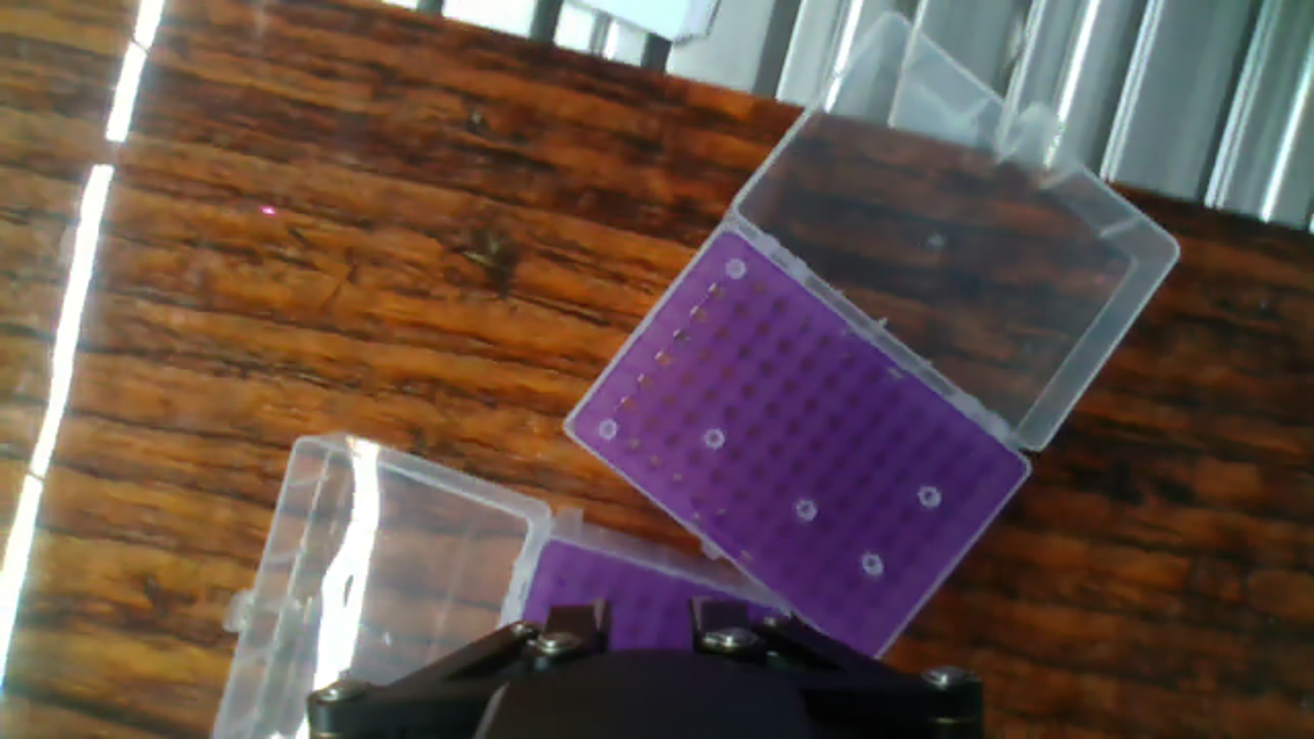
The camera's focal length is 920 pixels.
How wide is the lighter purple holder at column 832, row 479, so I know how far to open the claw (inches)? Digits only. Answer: 3.1
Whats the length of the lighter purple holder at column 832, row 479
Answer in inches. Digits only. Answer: 4.7
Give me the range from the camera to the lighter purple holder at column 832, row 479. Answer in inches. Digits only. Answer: 11.2
